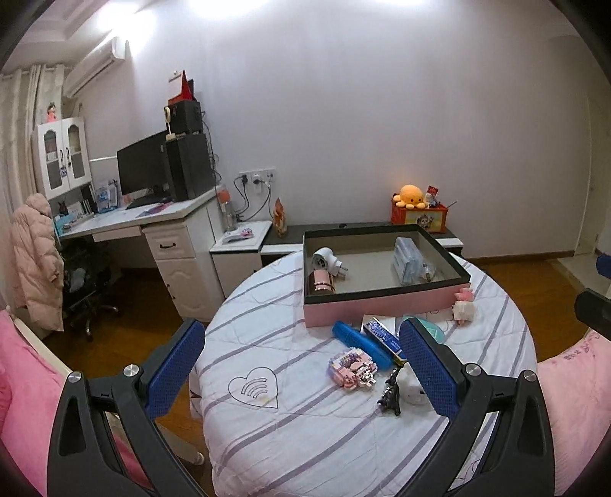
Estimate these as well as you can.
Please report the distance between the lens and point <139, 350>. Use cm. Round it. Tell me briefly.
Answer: Depth: 113 centimetres.
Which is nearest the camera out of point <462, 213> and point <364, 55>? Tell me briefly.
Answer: Point <364, 55> is closer to the camera.
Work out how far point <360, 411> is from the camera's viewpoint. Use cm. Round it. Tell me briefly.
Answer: 21 centimetres, roughly.
